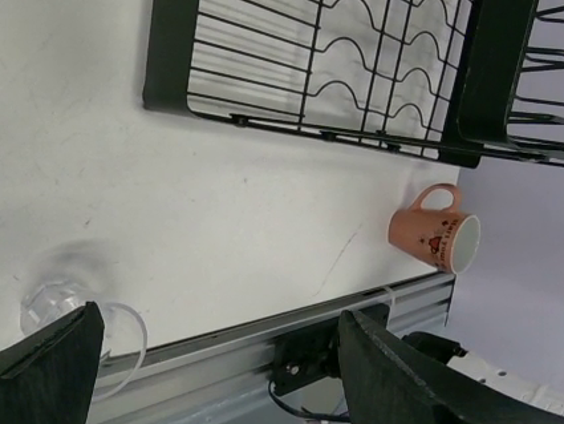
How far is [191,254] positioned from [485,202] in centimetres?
50.5

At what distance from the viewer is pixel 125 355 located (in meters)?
0.397

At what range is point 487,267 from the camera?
0.778 meters

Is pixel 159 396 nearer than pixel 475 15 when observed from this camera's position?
Yes

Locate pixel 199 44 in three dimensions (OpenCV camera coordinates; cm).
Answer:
(-5.9, -11.9, 37.8)

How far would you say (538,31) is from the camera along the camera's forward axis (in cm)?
70.5

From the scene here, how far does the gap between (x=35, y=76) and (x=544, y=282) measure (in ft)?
2.231

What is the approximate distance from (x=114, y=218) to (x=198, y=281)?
10.2cm

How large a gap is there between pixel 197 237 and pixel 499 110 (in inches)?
11.03

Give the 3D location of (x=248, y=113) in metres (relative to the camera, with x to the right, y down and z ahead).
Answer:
(-0.027, -0.078, 0.424)

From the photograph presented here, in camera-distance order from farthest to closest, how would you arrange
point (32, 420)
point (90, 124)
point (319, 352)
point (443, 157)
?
point (443, 157), point (319, 352), point (90, 124), point (32, 420)

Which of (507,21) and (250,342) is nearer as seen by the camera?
(507,21)

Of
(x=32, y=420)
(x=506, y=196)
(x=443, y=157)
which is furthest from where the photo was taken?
(x=506, y=196)

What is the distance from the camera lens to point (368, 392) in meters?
0.116

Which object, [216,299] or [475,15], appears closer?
[216,299]

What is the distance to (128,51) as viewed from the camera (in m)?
0.347

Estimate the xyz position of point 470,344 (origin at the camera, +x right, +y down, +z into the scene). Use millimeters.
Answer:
(288, 204, 804)

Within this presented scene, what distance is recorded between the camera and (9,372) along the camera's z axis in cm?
8.9

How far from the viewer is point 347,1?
0.463 m

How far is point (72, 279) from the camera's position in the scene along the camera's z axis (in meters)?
0.351

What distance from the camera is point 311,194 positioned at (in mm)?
520

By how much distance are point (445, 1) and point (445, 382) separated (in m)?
0.554

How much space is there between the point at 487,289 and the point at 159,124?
0.589 meters
